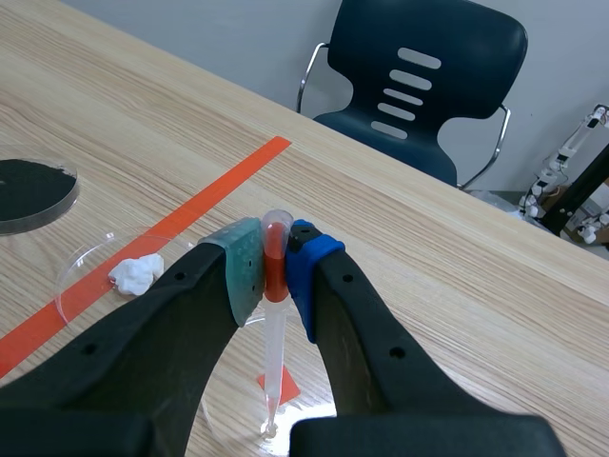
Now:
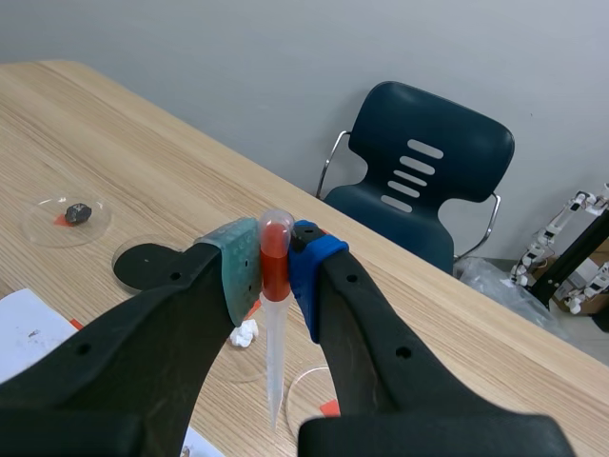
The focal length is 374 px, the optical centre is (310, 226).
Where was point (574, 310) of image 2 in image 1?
[588, 240]
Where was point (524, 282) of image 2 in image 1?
[534, 213]
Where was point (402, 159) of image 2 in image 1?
[392, 74]
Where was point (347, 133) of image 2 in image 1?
[325, 46]
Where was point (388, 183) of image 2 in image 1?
[378, 106]
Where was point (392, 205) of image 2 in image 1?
[384, 131]
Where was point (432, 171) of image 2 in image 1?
[428, 86]
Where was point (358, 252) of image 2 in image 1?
[329, 163]
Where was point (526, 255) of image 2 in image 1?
[536, 184]
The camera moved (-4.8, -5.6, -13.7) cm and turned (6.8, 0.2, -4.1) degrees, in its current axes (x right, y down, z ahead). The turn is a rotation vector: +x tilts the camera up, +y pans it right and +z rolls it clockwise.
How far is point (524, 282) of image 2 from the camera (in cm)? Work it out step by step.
Same point in image 1: (534, 213)
Lens distortion: small
With the camera's turn undone = (534, 213) rotated by (-6.8, -0.2, 4.1) degrees = (532, 274)
Shift in x = 532 − 524 = 8 px, too small to triangulate
Depth ≈ 164.9 cm
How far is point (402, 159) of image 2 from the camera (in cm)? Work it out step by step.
Same point in image 1: (392, 74)
Lens distortion: small
With the camera's turn undone = (392, 74) rotated by (-6.8, -0.2, 4.1) degrees = (396, 129)
Shift in y = 129 − 159 = -30 px
Pixels from centre = 129 − 226 = -97 px
Depth = (focal length × move down − pixels from centre × move ahead) ÷ shift = (374 × (-5.6) − (-97) × (-13.7)) ÷ (-30) = (-2094.4 − 1328.9) ÷ (-30) = -3423.3 ÷ (-30) = 114.1 cm
